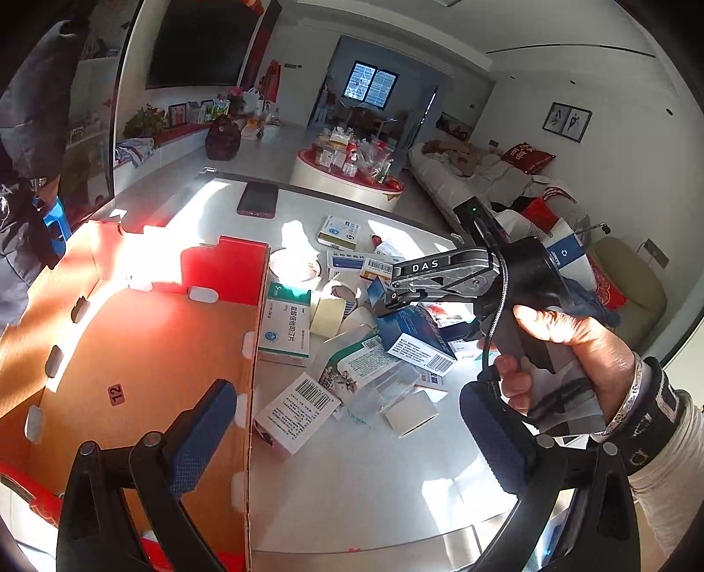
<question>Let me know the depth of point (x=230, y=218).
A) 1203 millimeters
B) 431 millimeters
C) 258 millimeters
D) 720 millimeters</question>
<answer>B</answer>
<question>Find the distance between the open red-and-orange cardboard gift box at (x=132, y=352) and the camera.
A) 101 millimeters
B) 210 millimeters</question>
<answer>B</answer>
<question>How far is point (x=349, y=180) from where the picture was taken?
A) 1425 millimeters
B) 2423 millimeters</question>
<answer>A</answer>
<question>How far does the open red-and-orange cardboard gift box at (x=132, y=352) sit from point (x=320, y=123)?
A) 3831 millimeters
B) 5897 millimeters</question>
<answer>B</answer>
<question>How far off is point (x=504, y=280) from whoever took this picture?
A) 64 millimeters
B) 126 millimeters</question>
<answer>B</answer>
